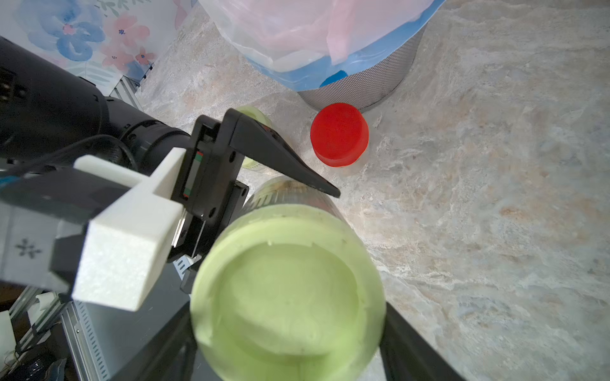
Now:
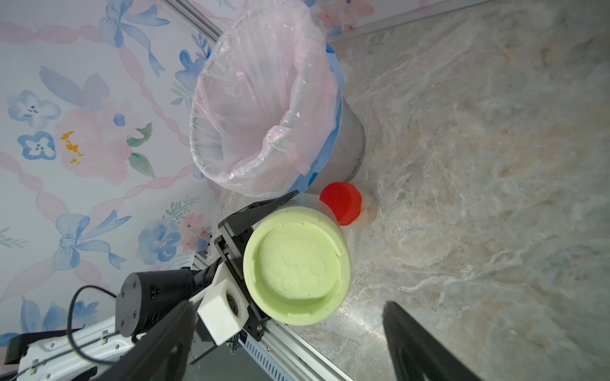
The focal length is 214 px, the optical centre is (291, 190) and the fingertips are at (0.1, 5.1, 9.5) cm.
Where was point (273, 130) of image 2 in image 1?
out of view
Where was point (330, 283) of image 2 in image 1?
[340, 339]
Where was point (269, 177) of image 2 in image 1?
[279, 16]
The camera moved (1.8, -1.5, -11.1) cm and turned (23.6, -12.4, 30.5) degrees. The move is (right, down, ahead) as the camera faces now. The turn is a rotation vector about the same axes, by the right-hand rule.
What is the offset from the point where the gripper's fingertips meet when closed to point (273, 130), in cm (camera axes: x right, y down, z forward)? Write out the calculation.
In image 1: out of view, so can't triangulate
Depth by eye ≈ 25.7 cm
Right of the camera ≈ -2.2 cm
Down from the camera ≈ -6.8 cm
Offset = (right, down, depth) − fingertips = (-2.2, -6.8, 25.7) − (0.1, 5.1, 9.5) = (-2.3, -11.9, 16.2) cm
Between the fingers? no
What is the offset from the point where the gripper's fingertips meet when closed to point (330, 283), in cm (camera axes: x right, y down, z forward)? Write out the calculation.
In image 1: (340, 339)
Lens distortion: small
Corrected for the turn = (340, 339) rotated by (-23.6, 12.4, -30.5) degrees = (593, 469)
Shift in x = 593 − 330 = 263 px
Pixels from centre = 593 − 291 = 302 px
Depth = (focal length × move right − pixels from centre × move ahead) ÷ shift = (214 × 1.8 − 302 × (-11.1)) ÷ 263 = (385.2 − (-3352.2)) ÷ 263 = 3737.4 ÷ 263 = 14.2 cm
Right of the camera ≈ 2.6 cm
Down from the camera ≈ 5.7 cm
Offset = (right, down, depth) − fingertips = (2.6, 5.7, 14.2) − (0.1, 5.1, 9.5) = (2.5, 0.6, 4.7) cm
Between the fingers? no
